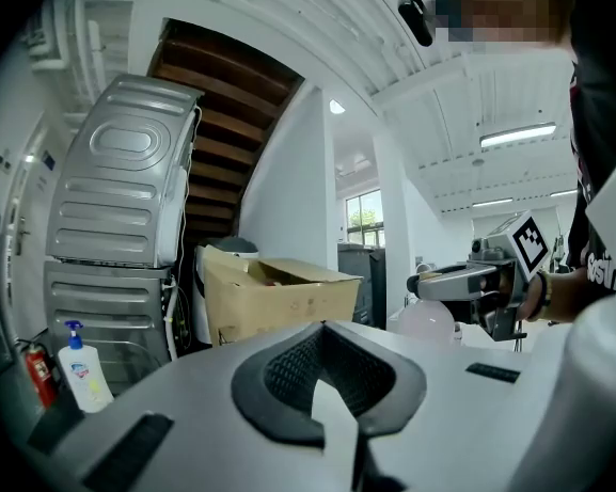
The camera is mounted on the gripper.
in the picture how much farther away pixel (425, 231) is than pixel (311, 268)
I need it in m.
about 4.36 m
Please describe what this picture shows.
A wide-angle view of a white room with an open cardboard box, stacked grey metal appliances, a pump bottle, the underside of wooden stairs, and a person at the right with a hand-held device bearing a black-and-white marker.
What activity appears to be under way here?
Handling things with hand-held grippers
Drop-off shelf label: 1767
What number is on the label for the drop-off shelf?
The drop-off shelf label is 1767.
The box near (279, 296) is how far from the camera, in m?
about 0.46 m
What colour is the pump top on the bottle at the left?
The pump top is blue.
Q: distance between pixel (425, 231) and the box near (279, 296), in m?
about 6.56 m
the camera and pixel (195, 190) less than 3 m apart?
yes
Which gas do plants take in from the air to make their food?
Carbon dioxide
